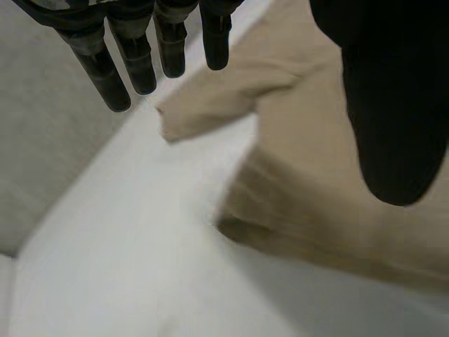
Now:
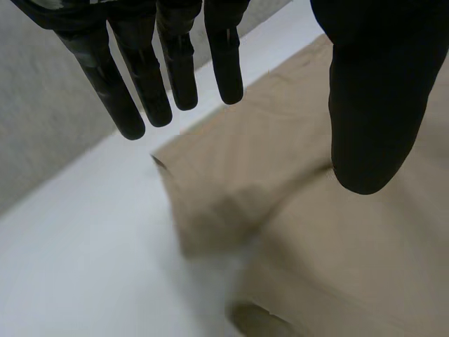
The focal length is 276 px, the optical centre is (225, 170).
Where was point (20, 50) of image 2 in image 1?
[30, 63]
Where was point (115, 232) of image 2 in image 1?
[141, 204]
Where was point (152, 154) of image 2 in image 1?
[161, 133]
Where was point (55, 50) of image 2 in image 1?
[58, 57]
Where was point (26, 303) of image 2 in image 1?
[83, 272]
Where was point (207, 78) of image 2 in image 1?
[200, 51]
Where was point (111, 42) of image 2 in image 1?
[106, 37]
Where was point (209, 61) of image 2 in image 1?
[201, 34]
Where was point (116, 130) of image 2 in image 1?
[128, 119]
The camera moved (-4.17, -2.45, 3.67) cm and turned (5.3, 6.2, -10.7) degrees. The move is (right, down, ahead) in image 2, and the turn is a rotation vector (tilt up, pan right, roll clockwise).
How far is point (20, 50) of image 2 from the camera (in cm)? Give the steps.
Match in image 1: (30, 63)
Lens distortion: small
Corrected for the turn = (30, 63) rotated by (-5.3, -6.2, 10.7) degrees = (13, 46)
Parallax in x = 13 − 20 = -7 px, too small to triangulate
Estimated depth ≈ 53.1 cm
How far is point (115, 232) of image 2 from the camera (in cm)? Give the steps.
Match in image 1: (141, 204)
Lens distortion: small
Corrected for the turn = (141, 204) rotated by (-5.3, -6.2, 10.7) degrees = (98, 212)
Parallax in y = 212 − 232 = -20 px
Pixels from centre = 212 − 170 = 42 px
Depth = (focal length × move down − pixels from centre × move ahead) / parallax = (276 × (-2.45) − 42 × 3.67) / (-20) = (-676.2 − 154.14) / (-20) = -830.34 / (-20) = 41.5 cm
